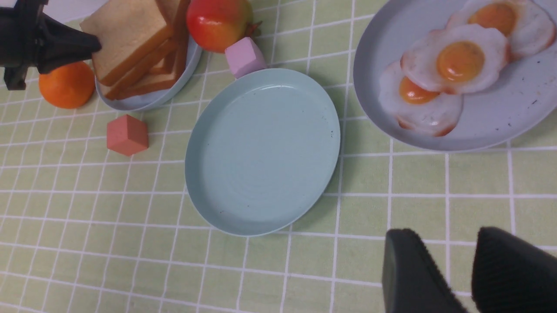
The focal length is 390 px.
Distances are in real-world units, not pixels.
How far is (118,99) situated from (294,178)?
0.298 meters

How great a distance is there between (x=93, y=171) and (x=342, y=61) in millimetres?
379

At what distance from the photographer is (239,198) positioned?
434 mm

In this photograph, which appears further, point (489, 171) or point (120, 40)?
point (120, 40)

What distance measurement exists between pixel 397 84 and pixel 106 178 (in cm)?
40.1

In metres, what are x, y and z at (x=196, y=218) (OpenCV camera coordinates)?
(-0.104, 0.064, 0.455)

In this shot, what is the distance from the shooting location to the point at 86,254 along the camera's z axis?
515 millimetres

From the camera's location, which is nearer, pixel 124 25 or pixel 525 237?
pixel 525 237

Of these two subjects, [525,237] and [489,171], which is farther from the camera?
[489,171]

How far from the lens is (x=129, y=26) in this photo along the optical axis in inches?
19.49

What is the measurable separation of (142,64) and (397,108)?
0.318m

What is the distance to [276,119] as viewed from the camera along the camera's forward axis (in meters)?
0.445

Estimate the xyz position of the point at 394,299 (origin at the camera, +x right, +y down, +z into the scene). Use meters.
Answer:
(0.023, 0.029, 0.084)

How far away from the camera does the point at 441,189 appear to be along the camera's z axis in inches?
13.68

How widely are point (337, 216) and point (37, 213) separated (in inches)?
18.46

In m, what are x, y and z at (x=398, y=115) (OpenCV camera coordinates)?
(0.107, -0.046, 0.379)

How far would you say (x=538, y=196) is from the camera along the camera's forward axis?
0.314 metres

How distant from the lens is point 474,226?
0.328m

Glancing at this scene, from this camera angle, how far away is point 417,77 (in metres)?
0.367

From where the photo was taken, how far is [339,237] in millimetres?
375

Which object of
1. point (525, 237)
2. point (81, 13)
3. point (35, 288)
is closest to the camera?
point (525, 237)

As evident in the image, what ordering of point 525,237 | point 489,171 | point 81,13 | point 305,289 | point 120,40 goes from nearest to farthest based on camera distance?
point 525,237
point 489,171
point 305,289
point 120,40
point 81,13

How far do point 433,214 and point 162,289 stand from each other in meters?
0.301
